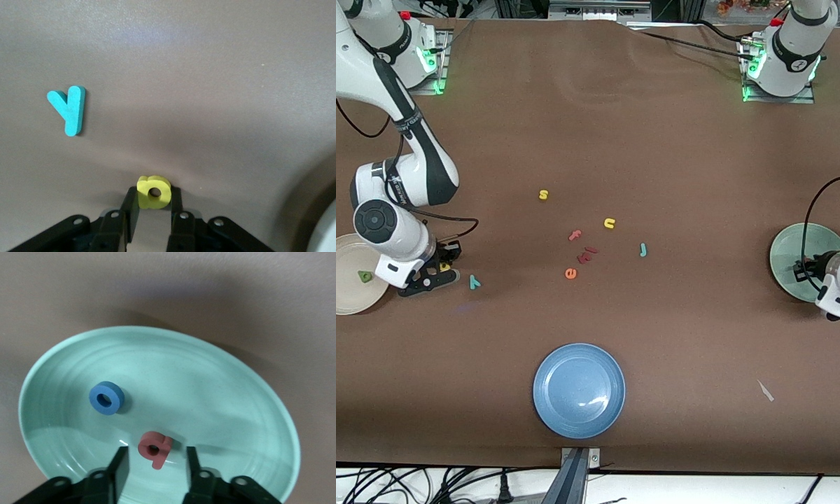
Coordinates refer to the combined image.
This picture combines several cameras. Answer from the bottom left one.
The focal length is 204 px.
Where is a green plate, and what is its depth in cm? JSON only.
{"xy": [252, 410], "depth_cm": 13.1}
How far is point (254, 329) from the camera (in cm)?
11.6
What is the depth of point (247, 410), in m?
0.13
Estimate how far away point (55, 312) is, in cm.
13.3
